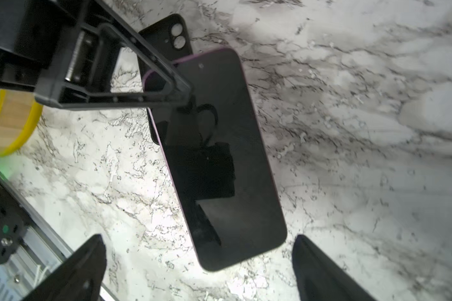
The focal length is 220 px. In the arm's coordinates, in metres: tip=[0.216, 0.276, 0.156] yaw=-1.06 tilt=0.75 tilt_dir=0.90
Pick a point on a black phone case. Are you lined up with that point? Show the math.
Black phone case: pixel (156, 34)
Spot straight below the gripper: (227, 220)
Error right in the picture ≈ -0.105 m
Error up in the picture ≈ 0.206 m
Picture right, in the arm's axes = (cos(yaw), sin(yaw)) = (cos(-1.06), sin(-1.06)) = (0.489, -0.872)
Picture up, in the arm's axes = (-sin(yaw), cos(yaw)) = (0.872, 0.489)
Move = error right × picture right + error up × picture up = -0.105 × (0.489, -0.872) + 0.206 × (0.872, 0.489) = (0.128, 0.192) m
New position = tip + move = (0.216, 0.276) + (0.128, 0.192) = (0.344, 0.468) m
Length of the move = √(0.128² + 0.192²) = 0.231 m
Lined up (within 0.02 m)? 0.231 ≥ 0.02, so no
